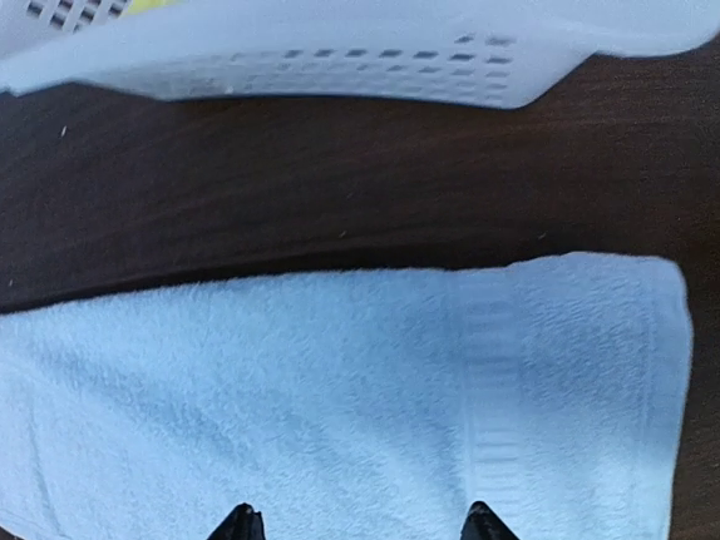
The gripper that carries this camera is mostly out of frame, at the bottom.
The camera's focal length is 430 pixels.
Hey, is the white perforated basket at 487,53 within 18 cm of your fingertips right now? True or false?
True
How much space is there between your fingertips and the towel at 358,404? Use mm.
74
